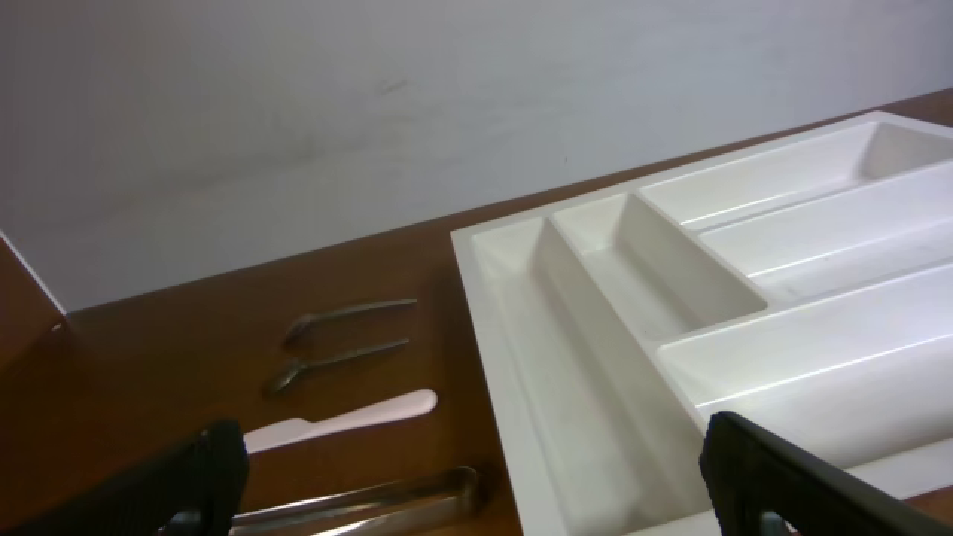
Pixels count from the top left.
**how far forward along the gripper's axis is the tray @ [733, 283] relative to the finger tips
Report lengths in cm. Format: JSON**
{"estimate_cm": 20.2}

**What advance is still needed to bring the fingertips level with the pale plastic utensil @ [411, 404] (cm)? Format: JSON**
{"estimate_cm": 19.5}

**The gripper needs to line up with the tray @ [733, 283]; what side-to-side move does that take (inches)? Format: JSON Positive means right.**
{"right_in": 6.4}

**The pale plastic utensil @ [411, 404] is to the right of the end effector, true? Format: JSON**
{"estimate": false}

